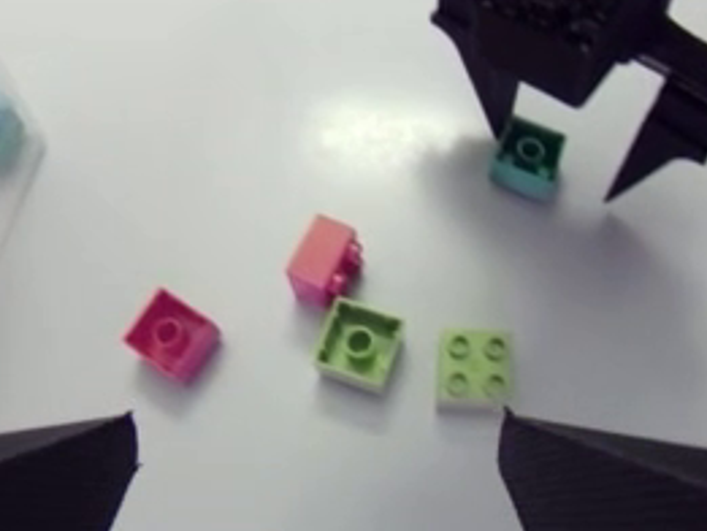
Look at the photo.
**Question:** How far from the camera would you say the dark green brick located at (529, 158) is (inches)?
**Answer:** The camera is 12 inches from the dark green brick located at (529, 158).

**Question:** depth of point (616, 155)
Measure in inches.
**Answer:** 12 inches or so.

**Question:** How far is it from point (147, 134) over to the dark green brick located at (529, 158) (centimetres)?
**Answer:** Roughly 21 centimetres in a straight line.

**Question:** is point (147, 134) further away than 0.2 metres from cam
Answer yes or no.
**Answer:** yes

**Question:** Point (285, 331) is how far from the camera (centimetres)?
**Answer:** Its depth is about 29 centimetres.

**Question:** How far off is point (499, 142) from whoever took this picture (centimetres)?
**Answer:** Looks like 31 centimetres.

